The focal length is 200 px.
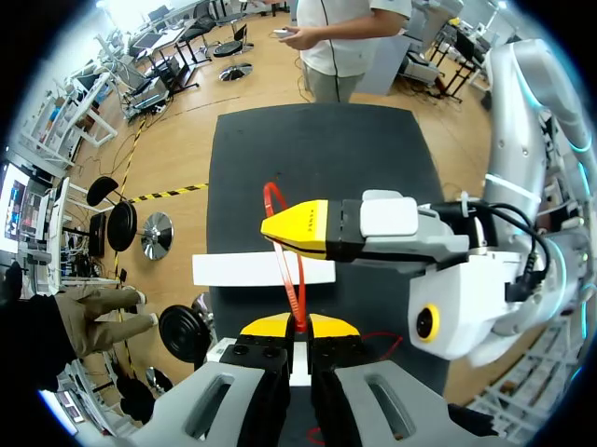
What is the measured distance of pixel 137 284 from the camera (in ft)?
3.90

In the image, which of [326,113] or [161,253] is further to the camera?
[161,253]

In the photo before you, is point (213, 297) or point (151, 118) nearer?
point (213, 297)

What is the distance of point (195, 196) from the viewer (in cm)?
130.0

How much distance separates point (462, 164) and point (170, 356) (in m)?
3.15

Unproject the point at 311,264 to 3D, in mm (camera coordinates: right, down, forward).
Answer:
(14, 63, 352)

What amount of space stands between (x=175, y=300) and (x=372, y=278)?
1386mm

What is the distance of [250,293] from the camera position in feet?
1.47

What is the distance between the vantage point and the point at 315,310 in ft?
1.46

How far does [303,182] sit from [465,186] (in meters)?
1.78

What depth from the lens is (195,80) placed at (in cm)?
156.4

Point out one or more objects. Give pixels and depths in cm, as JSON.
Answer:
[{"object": "dark desk", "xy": [317, 150], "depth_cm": 51.2}]

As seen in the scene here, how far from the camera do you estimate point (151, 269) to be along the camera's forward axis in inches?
47.72

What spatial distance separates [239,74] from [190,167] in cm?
117.3

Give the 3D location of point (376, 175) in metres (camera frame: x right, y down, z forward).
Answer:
(0.200, -0.149, 0.501)

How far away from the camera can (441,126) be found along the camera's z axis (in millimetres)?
1469

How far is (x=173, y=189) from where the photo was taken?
1313 millimetres

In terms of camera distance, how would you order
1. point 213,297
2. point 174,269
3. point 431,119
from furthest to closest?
point 431,119
point 174,269
point 213,297
